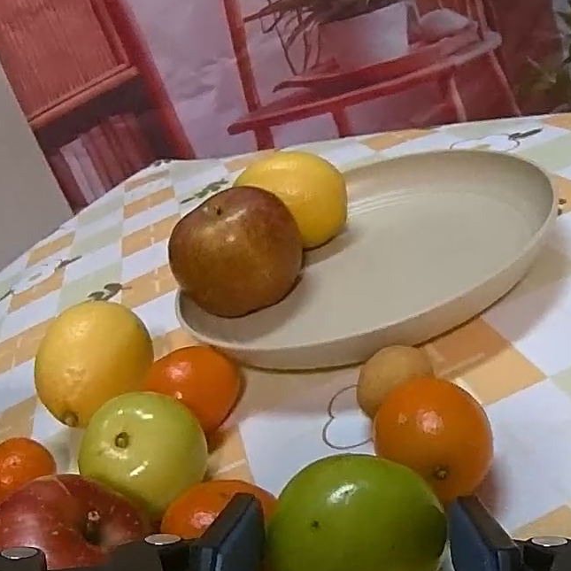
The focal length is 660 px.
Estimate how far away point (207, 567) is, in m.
0.106
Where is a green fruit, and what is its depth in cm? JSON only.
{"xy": [355, 535], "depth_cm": 13.0}
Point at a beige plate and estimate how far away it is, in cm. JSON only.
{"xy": [443, 231], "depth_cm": 34.3}
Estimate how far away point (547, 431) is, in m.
0.211
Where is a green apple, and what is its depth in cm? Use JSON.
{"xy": [144, 447], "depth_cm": 21.4}
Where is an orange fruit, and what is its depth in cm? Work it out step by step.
Location: (429, 427)
Opposite edges: (386, 396), (487, 471)
Span in the image = sqrt((487 - 386)**2 + (471 - 396)**2) = 126 px
Actual span ~ 3.7 cm
Depth = focal length * actual span / span in the image = 660 * 3.7 / 126 = 19.4 cm
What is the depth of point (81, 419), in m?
0.277
